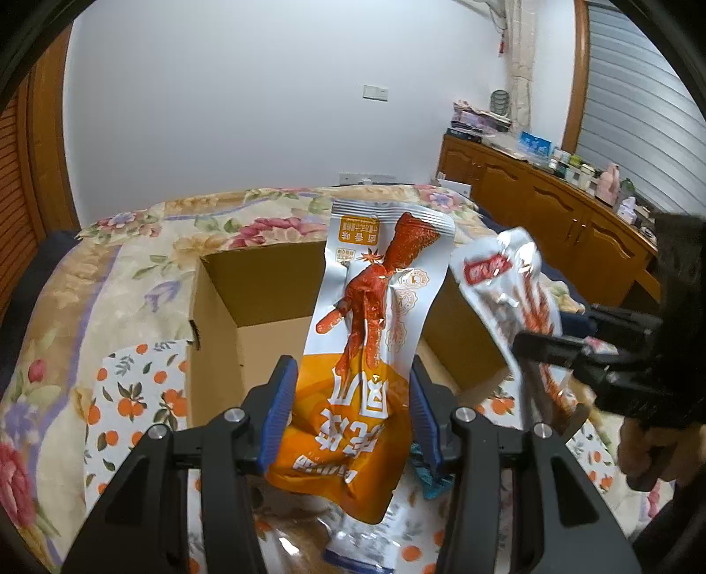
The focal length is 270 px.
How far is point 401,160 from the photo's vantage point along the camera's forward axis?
1737mm

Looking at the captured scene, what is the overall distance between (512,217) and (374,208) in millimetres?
1562

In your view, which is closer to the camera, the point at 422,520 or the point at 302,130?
the point at 422,520

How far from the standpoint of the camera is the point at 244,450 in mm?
64

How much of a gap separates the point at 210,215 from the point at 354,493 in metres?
0.792

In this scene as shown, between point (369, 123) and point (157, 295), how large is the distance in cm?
159.7

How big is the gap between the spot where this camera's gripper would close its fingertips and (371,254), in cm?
5.9

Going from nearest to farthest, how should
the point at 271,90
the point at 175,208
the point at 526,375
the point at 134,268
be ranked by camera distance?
the point at 526,375 < the point at 134,268 < the point at 175,208 < the point at 271,90

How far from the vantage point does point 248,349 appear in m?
0.345

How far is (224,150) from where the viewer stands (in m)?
1.279

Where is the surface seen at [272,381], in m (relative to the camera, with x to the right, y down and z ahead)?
(-0.029, 0.033, 0.095)

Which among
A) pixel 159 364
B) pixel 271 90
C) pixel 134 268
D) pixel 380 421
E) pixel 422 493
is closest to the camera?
pixel 380 421

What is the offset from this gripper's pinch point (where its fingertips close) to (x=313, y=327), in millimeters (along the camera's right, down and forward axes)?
(-18, -18, 1)

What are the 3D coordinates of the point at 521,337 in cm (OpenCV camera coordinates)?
(10.4, 2.7, 14.0)

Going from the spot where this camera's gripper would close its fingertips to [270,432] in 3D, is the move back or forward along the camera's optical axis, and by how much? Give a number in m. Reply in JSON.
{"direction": "back", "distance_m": 0.056}

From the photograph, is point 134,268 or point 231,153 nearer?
point 134,268

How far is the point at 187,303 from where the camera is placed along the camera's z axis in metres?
0.430

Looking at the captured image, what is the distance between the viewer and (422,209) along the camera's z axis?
13.9cm

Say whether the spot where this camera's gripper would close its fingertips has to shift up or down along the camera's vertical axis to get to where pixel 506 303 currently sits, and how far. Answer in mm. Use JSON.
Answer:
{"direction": "up", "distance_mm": 28}

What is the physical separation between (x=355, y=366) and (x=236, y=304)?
10.78 inches

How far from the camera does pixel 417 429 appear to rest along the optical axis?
8.6 cm

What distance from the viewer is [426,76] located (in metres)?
1.349

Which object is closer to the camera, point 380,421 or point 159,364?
point 380,421

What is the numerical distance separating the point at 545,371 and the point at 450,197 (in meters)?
1.021

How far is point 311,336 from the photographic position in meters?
0.129

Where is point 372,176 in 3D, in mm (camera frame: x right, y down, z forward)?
(149, -806, 1749)

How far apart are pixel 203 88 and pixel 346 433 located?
1658mm
